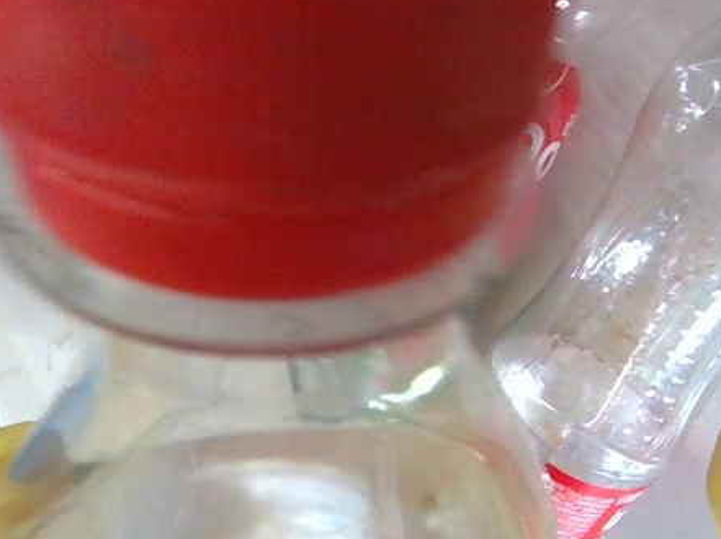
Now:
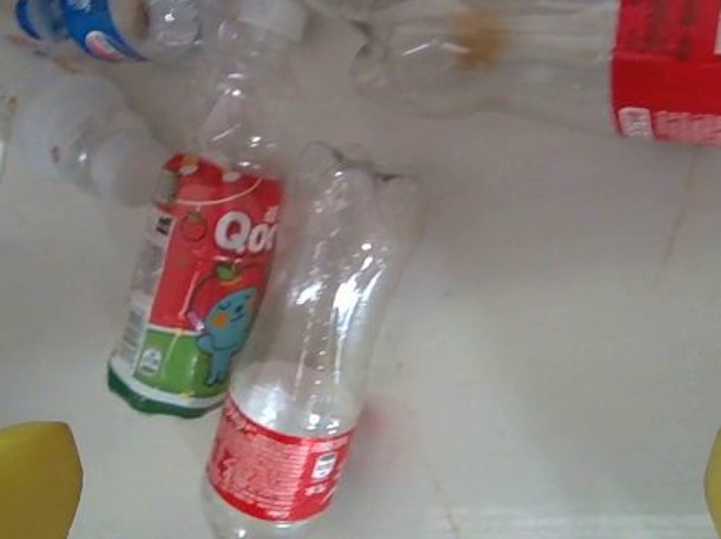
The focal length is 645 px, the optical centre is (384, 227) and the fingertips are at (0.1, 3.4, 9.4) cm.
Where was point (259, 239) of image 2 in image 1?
[546, 164]
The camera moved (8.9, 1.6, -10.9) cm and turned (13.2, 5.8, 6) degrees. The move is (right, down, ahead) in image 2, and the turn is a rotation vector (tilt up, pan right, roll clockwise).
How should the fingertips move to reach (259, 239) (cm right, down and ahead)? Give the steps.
Same point in image 1: (546, 164)
Lens distortion: small
Without the rotation = (546, 164) rotated by (-13.2, -5.8, -6) degrees = (479, 300)
Parallax in x = 479 - 259 = 220 px
Pixels from centre = 479 - 384 = 95 px
Depth = (focal length * move right - pixels from centre * move ahead) / parallax = (645 * 8.9 - 95 * (-10.9)) / 220 = (5740.5 - (-1035.5)) / 220 = 6776 / 220 = 30.8 cm
Right of the camera = (x - centre x) * depth / focal length = (259 - 384) * 30.8 / 645 = -6.0 cm
Down from the camera = (y - centre y) * depth / focal length = (239 - 227) * 30.8 / 645 = 0.6 cm
Offset = (right, down, depth) - fingertips = (-6.0, 0.6, 30.8) - (0.1, 3.4, 9.4) = (-6.1, -2.8, 21.4) cm
Would the fingertips close on that exact spot? no
